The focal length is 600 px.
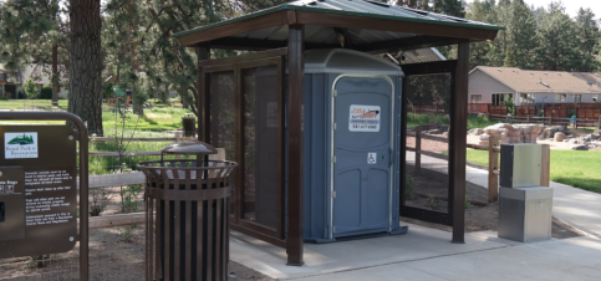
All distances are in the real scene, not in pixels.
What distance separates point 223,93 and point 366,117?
1.94 m

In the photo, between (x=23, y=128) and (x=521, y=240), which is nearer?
(x=23, y=128)

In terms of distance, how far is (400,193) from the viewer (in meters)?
8.67

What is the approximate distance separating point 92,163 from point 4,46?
429 cm

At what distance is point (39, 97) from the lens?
68191 millimetres

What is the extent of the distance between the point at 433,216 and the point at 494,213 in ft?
7.54

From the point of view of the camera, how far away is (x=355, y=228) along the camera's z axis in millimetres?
7590

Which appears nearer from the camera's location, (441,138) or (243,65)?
(243,65)

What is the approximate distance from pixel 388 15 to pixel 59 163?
12.5 ft

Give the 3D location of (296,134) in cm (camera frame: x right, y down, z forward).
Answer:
(-4, -6, 623)

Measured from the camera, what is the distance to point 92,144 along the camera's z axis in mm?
12707

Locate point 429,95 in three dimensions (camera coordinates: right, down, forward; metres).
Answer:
(7.99, -2.80, 37.04)

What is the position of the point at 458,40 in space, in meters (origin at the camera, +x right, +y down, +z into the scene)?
(1.96, -1.24, 7.47)

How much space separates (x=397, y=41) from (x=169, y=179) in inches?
193

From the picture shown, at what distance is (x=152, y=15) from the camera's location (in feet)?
48.6

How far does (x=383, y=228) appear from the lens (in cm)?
788

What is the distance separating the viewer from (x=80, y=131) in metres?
4.28

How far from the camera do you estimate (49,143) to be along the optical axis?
165 inches

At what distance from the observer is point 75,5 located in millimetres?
13641

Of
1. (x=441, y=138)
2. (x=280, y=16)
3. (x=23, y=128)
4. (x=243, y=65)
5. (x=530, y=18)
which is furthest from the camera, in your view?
(x=530, y=18)

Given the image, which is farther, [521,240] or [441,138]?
[441,138]

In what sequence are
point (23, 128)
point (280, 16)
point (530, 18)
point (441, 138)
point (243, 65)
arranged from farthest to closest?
point (530, 18)
point (441, 138)
point (243, 65)
point (280, 16)
point (23, 128)

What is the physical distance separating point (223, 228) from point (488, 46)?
2475 inches
